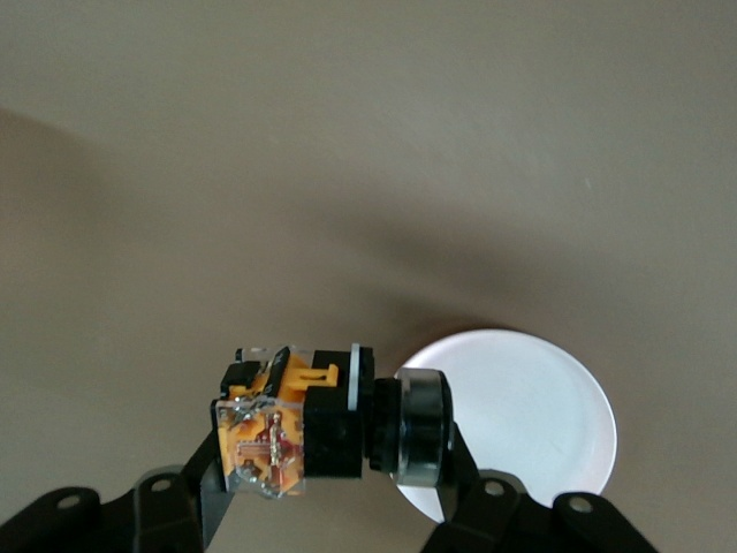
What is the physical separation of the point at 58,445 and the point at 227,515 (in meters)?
0.196

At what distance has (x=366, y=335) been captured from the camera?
0.374 metres

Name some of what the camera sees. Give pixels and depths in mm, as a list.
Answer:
- orange switch (312, 422): 118 mm

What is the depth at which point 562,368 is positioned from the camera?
343 millimetres

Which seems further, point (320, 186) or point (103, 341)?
point (103, 341)

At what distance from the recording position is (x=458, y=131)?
0.327 meters

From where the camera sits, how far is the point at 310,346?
1.266 ft

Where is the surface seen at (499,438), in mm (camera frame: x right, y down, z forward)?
(107, 133, 370)

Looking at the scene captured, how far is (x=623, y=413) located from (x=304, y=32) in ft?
1.256

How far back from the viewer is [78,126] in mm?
382

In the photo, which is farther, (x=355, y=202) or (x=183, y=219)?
(x=183, y=219)

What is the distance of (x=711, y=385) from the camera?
0.332m

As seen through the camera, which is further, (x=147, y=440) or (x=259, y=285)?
(x=147, y=440)

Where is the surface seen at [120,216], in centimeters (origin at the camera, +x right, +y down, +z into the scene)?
(-22.3, -5.5, 39.3)

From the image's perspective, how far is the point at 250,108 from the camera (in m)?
0.351

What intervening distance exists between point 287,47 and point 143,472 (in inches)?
16.73

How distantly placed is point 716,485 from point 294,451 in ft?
1.267

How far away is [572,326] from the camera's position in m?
0.342
